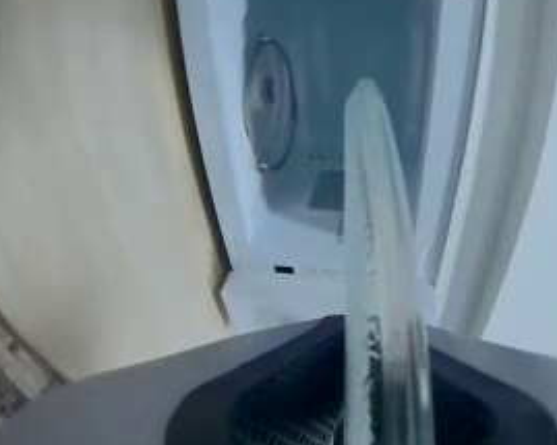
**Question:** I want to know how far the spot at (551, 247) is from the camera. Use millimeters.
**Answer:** It's roughly 890 millimeters from the lens.

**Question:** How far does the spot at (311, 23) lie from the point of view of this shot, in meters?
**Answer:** 0.410 meters or so.

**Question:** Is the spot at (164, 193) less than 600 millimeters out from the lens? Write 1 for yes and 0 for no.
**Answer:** 1

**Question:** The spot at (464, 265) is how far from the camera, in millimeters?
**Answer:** 1169 millimeters.

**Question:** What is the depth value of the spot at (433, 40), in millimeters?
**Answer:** Roughly 188 millimeters from the viewpoint.

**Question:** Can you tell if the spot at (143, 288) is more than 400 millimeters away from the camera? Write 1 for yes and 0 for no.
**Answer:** 0

